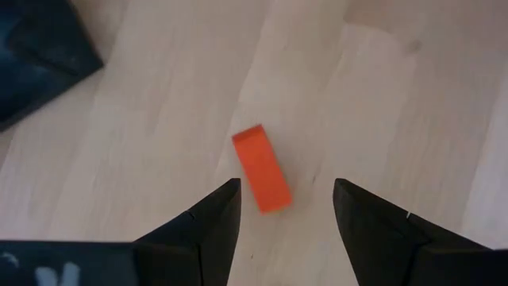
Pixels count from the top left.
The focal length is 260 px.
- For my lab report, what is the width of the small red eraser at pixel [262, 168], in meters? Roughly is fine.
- 0.02 m.
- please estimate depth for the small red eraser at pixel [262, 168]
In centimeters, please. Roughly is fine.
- 15 cm.
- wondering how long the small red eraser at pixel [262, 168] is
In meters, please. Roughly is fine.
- 0.05 m.
